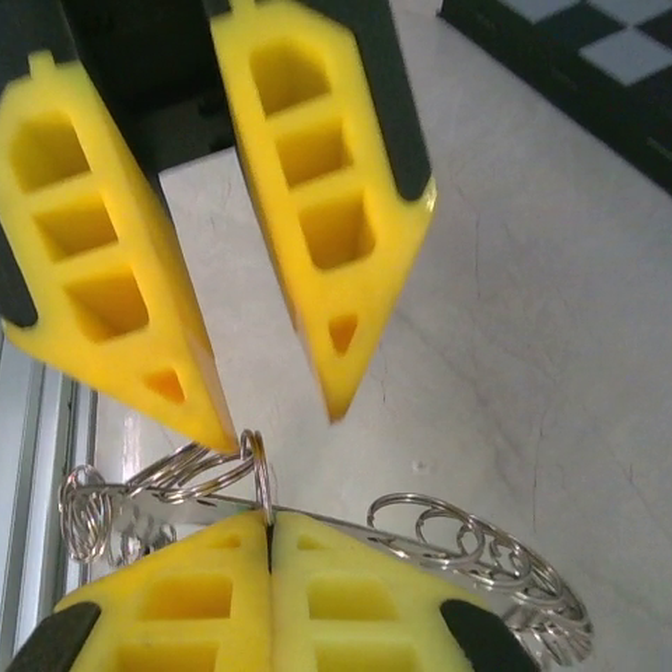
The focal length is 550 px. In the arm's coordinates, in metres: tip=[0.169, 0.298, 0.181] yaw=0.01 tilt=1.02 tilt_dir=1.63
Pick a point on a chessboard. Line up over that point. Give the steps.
Chessboard: at (626, 66)
Where the gripper would land: (302, 627)
Offset right in the picture ≈ 0.209 m
Offset up in the picture ≈ 0.287 m
Picture right, in the arm's axes = (cos(yaw), sin(yaw)) = (cos(0.01), sin(0.01)) = (1.000, 0.010)
Picture up, in the arm's axes = (-sin(yaw), cos(yaw)) = (-0.010, 1.000)
Move = offset right * picture right + offset up * picture up = 0.209 * (1.000, 0.010) + 0.287 * (-0.010, 1.000) = (0.206, 0.289) m
New position = tip + move = (0.169, 0.298) + (0.206, 0.289) = (0.375, 0.587) m
Length of the move = sqrt(0.206^2 + 0.289^2) = 0.355 m
Lined up to begin with (within 0.02 m)? 0.355 >= 0.02, so no
